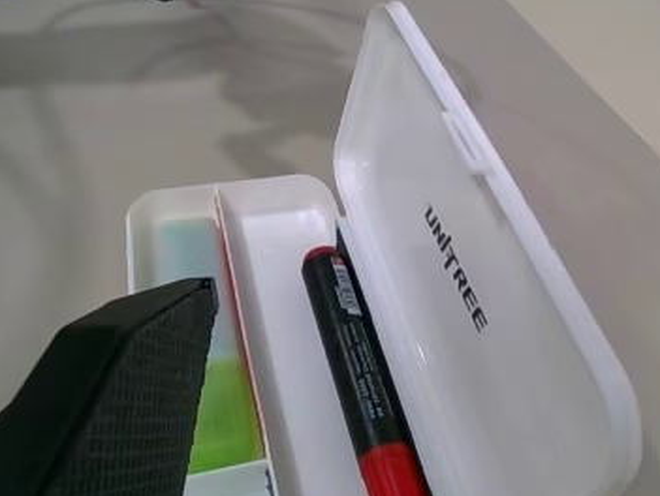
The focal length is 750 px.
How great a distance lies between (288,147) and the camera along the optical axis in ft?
1.184

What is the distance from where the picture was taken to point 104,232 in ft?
1.031

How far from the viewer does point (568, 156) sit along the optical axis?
0.368 meters

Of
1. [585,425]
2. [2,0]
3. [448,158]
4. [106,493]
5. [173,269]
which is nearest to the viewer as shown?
[106,493]

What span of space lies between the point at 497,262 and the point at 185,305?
119 millimetres

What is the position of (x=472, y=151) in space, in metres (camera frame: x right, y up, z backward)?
(0.039, 0.026, -0.200)

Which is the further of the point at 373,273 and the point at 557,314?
the point at 373,273

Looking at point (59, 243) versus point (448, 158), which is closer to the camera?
point (448, 158)

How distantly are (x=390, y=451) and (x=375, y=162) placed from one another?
0.354 ft

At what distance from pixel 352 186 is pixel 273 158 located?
6.8cm

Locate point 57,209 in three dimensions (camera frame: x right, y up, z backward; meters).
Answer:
(-0.113, 0.016, -0.323)

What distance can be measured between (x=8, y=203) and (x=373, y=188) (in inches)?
6.14

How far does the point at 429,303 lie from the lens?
0.792 ft

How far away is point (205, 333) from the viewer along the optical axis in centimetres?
10.1

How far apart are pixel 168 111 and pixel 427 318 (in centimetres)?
19.6

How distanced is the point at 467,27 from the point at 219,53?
0.156m

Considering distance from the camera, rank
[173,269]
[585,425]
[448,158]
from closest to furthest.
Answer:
[585,425], [448,158], [173,269]

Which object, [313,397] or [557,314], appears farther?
[313,397]

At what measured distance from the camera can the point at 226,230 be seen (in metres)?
0.318

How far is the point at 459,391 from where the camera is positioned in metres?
0.222

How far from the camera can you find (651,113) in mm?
398

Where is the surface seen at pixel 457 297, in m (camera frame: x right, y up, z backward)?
(0.038, -0.015, -0.220)

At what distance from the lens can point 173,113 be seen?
376 millimetres
